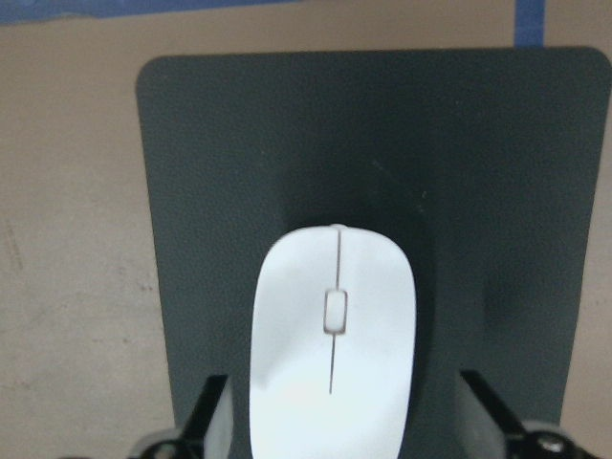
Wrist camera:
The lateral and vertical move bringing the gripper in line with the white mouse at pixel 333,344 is 0.3 cm left and 1.7 cm up.
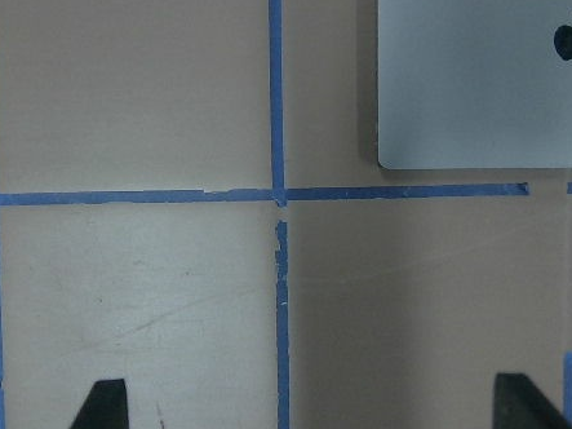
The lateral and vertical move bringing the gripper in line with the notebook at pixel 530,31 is 20.1 cm right and 13.5 cm up.
